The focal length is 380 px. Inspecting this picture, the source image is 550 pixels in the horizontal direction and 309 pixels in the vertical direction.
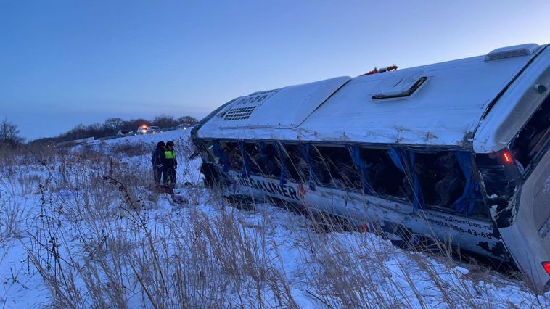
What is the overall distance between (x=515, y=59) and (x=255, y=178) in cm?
457

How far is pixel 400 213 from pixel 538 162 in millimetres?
1485

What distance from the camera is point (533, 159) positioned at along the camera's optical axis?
341 centimetres

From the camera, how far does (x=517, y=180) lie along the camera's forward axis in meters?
3.21

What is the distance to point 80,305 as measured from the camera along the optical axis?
2.91 meters

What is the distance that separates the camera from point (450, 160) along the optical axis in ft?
12.4

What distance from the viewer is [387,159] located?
4770 millimetres

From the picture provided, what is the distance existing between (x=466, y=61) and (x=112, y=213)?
4.96 metres

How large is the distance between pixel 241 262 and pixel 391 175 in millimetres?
2310

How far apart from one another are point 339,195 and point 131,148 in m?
21.8

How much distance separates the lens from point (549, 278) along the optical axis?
327 cm

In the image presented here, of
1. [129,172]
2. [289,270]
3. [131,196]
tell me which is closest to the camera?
[289,270]

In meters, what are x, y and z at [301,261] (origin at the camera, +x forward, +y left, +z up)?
(3.72, -0.26, -1.04)

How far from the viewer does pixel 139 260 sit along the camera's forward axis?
313cm

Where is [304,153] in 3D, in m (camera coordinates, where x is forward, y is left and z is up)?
(5.44, -0.42, 0.02)

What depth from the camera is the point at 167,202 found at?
6.93 metres

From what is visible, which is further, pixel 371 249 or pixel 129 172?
pixel 129 172

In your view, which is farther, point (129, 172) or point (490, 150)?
point (129, 172)

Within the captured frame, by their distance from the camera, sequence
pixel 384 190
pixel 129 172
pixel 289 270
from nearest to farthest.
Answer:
pixel 289 270, pixel 384 190, pixel 129 172

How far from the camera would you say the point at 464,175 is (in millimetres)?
3654

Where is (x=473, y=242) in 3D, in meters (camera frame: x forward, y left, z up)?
(3.75, -1.94, -0.86)

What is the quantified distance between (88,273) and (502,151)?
11.3 feet

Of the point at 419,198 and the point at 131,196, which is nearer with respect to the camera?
the point at 419,198
